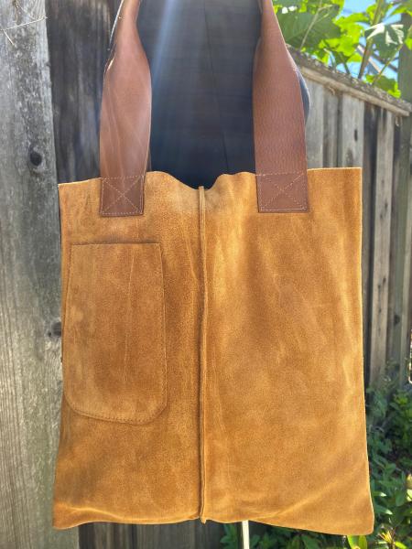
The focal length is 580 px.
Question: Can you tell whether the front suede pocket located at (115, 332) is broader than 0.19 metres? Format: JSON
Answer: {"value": false}

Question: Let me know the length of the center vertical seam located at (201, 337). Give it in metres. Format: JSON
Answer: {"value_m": 0.398}

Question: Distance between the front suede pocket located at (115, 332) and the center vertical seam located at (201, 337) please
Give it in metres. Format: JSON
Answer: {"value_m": 0.107}

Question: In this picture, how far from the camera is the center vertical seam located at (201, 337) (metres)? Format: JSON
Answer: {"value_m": 0.695}

